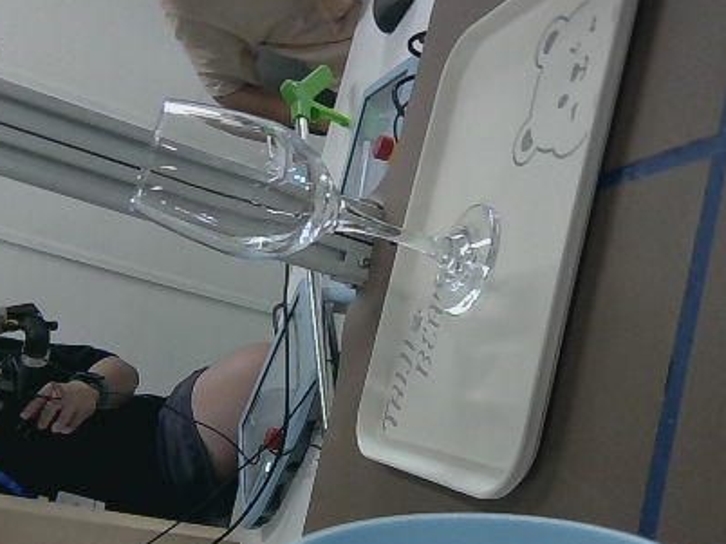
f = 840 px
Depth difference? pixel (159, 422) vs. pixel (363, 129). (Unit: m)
0.42
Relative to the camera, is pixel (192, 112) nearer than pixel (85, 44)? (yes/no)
Yes.
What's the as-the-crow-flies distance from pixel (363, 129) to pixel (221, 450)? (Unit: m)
0.64
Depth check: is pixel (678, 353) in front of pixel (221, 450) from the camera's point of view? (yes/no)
Yes.
